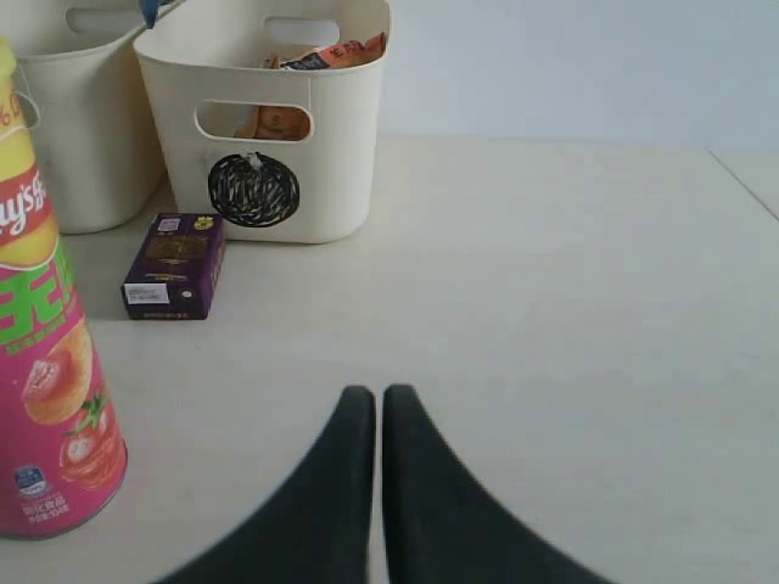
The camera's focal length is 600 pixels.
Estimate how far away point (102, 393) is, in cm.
26.3
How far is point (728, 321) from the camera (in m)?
0.417
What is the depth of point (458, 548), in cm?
6.5
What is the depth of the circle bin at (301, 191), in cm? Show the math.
Actual span ≈ 15.4 cm
Edges: (156, 121), (376, 121)
Span in pixels = 376 - 156 = 220 px
Depth = focal length * actual span / span in pixels = 600 * 15.4 / 220 = 42.0 cm
